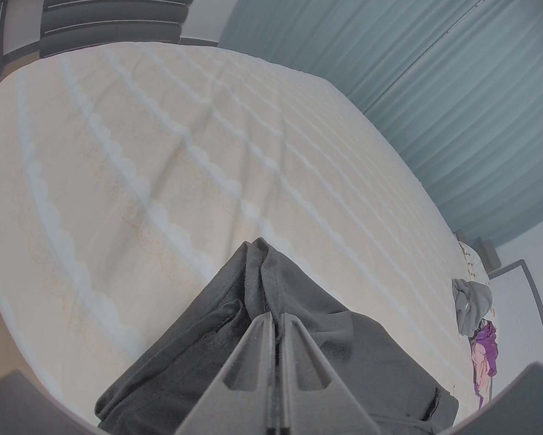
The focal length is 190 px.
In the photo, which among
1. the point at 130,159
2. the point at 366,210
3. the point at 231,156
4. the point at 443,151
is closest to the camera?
the point at 130,159

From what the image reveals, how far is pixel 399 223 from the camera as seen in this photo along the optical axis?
0.406 meters

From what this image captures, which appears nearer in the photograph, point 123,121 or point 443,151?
point 123,121

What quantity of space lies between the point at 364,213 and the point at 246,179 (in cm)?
23.3

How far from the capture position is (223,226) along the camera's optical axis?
17.1 centimetres

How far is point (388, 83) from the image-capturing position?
1.036 metres

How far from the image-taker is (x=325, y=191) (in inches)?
11.38

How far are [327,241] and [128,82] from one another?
357 millimetres

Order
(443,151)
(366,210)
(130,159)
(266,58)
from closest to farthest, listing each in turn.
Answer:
(130,159) → (366,210) → (443,151) → (266,58)

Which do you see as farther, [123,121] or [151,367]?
[123,121]

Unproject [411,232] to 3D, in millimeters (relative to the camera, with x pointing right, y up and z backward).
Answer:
(372, -38, -427)

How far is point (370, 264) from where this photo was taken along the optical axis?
261 millimetres

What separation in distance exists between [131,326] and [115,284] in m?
0.030

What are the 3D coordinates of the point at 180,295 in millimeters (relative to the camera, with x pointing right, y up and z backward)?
(-67, -57, -124)

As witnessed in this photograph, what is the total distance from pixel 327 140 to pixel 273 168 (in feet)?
0.748

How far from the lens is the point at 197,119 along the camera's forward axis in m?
0.223

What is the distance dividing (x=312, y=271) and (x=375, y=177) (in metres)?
0.391

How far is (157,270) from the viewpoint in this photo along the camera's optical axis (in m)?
0.124

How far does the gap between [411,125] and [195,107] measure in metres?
1.515

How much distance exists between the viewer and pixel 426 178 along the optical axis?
121.0 centimetres

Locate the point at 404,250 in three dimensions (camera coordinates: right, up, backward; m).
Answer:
(0.290, -0.072, -0.351)

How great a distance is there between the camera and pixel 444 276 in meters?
0.455

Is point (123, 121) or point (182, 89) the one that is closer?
point (123, 121)
